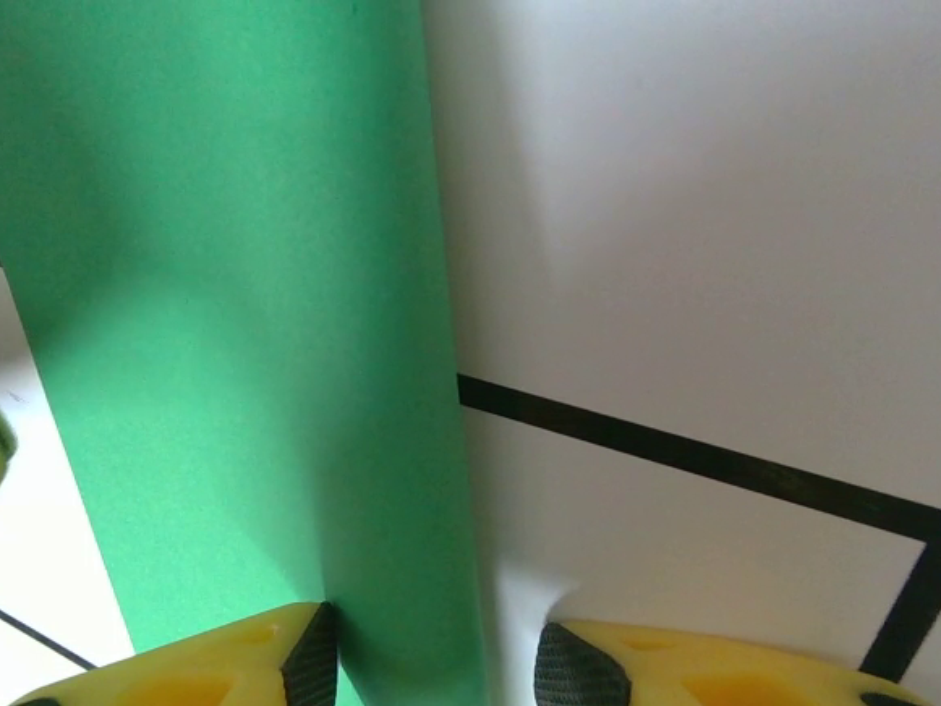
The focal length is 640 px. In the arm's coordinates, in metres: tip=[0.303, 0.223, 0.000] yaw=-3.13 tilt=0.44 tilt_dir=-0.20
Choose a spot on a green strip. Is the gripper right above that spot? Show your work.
Green strip: at (204, 174)
Going straight down, the gripper lands at: (457, 631)
Error right in the image ≈ -0.028 m
Error up in the image ≈ 0.063 m
Image right, in the arm's axes = (cos(yaw), sin(yaw)) = (cos(-3.13), sin(-3.13)) = (-1.000, -0.012)
Image up, in the arm's axes = (-sin(yaw), cos(yaw)) = (0.012, -1.000)
Move = error right × image right + error up × image up = -0.028 × (-1.000, -0.012) + 0.063 × (0.012, -1.000) = (0.029, -0.063) m
Target = tip + move = (0.303, 0.223) + (0.029, -0.063) = (0.332, 0.160) m
Length of the move = √(0.029² + (-0.063)²) = 0.069 m
Lined up (within 0.02 m)? 0.069 ≥ 0.02, so no
